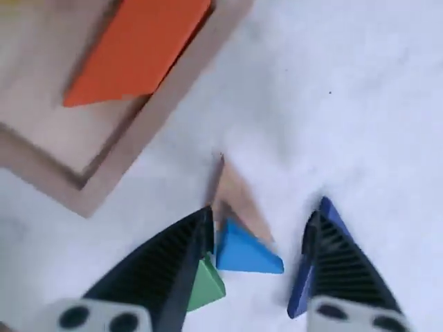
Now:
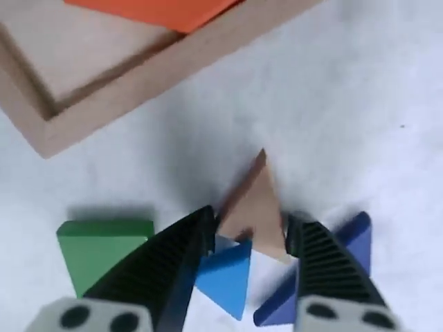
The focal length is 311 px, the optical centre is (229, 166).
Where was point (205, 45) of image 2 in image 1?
[167, 95]
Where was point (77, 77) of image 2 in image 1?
[90, 153]
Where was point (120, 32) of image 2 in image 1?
[107, 110]
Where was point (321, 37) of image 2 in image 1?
[244, 56]
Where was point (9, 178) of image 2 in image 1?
[66, 246]
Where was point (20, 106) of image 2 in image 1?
[58, 188]
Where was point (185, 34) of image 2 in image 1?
[150, 95]
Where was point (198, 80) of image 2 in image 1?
[172, 120]
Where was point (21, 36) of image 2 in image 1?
[42, 140]
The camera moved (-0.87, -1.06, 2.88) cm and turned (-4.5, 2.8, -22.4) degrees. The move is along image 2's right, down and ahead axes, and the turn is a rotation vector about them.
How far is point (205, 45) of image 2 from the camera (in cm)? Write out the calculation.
Match in image 1: (167, 95)
Lens distortion: small
Without the rotation = (167, 95) rotated by (4.5, -2.8, 22.4) degrees = (187, 47)
Parallax in x = 187 − 205 = -18 px
Pixels from centre = 187 − 229 = -42 px
Depth = (focal length × move right − pixels from centre × move ahead) ÷ parallax = (311 × (-0.87) − (-42) × 2.88) ÷ (-18) = (-270.57 − (-120.96)) ÷ (-18) = -149.61 ÷ (-18) = 8.3 cm
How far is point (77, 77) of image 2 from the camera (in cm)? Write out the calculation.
Match in image 1: (90, 153)
Lens distortion: small
Without the rotation = (90, 153) rotated by (4.5, -2.8, 22.4) degrees = (91, 71)
Parallax in x = 91 − 77 = 14 px
Pixels from centre = 91 − 229 = -138 px
Depth = (focal length × move right − pixels from centre × move ahead) ÷ parallax = (311 × (-0.87) − (-138) × 2.88) ÷ 14 = (-270.57 − (-397.44)) ÷ 14 = 126.87 ÷ 14 = 9.1 cm
